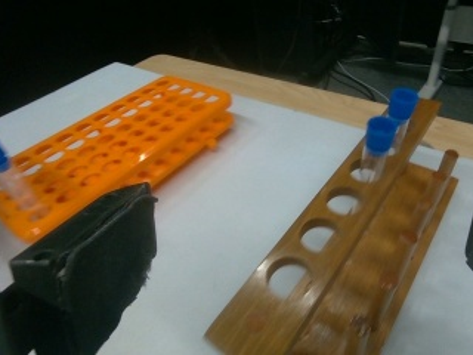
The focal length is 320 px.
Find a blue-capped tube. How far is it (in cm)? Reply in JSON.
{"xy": [380, 126], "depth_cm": 17.9}
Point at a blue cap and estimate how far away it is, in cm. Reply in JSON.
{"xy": [405, 98], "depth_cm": 19.4}
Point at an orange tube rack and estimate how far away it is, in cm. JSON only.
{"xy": [124, 148], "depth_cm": 31.3}
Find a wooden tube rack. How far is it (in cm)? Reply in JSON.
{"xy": [333, 318], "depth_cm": 21.0}
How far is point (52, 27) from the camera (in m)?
1.018
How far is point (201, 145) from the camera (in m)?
0.360
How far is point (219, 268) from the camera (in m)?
0.262
